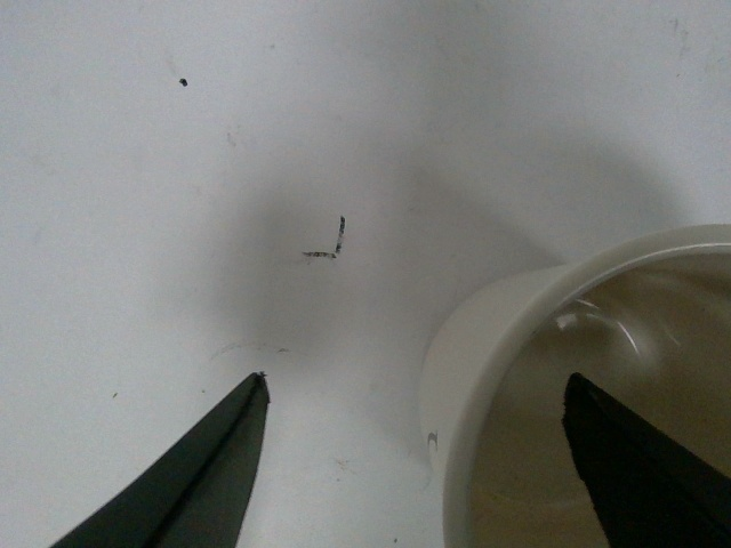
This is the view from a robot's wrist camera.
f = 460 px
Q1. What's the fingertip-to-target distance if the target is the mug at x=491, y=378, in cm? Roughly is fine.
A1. 2

